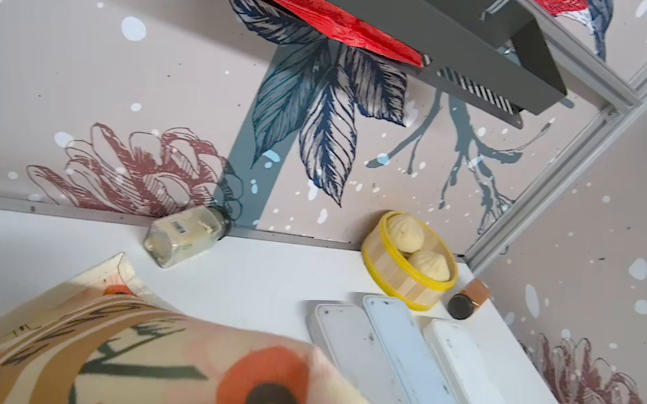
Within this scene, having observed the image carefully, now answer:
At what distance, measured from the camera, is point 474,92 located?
49.7cm

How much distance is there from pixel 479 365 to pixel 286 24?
535mm

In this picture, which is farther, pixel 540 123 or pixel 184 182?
pixel 540 123

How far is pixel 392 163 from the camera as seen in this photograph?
2.478 ft

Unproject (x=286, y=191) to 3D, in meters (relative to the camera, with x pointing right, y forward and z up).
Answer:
(-0.056, 0.692, 0.013)

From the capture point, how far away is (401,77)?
0.645 meters

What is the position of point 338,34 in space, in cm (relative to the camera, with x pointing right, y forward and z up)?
(1.2, 36.8, 12.3)

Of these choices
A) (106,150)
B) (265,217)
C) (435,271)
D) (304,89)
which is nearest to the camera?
(106,150)

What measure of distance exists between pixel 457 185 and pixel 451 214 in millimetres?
74

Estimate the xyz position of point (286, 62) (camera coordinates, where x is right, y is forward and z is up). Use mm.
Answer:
(-45, 560, 156)

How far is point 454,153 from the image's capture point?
801 mm

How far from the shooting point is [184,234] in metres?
0.528

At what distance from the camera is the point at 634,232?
0.806 meters

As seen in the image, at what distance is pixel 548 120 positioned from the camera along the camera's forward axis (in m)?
0.829

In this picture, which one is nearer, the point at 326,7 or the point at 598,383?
the point at 326,7

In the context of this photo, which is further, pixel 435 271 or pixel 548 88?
pixel 435 271

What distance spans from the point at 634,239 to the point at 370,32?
27.64 inches

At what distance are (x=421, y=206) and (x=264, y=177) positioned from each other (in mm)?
341

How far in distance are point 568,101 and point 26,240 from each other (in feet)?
2.777

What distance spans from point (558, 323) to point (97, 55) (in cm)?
89.5

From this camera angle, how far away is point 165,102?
1.736 feet

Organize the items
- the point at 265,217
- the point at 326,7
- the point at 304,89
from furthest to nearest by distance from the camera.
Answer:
the point at 265,217
the point at 304,89
the point at 326,7

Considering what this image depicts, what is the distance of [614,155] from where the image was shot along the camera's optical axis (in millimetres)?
857
